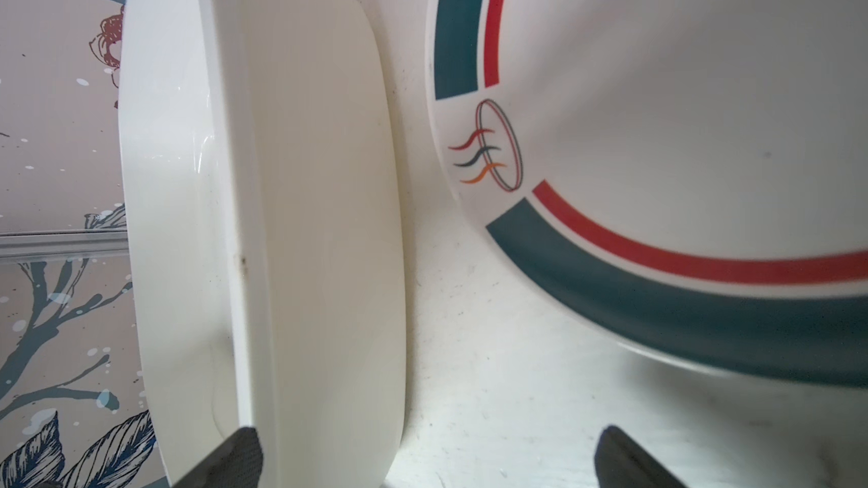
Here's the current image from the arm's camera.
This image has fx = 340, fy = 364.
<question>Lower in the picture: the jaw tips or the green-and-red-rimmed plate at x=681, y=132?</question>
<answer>The jaw tips.</answer>
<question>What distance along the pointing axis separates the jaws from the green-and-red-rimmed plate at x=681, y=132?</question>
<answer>34 mm.</answer>
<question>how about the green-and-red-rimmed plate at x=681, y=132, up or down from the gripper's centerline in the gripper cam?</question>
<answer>Up.</answer>
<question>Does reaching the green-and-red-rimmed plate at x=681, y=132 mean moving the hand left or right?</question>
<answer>Right.</answer>
